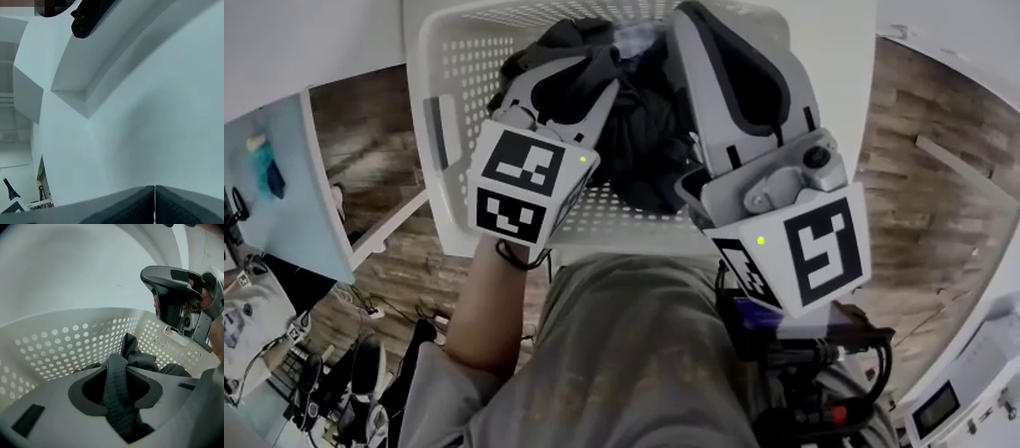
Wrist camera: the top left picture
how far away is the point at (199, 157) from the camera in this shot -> 8.0 inches
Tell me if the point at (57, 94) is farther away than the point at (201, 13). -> yes
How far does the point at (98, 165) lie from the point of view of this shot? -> 21.3 inches
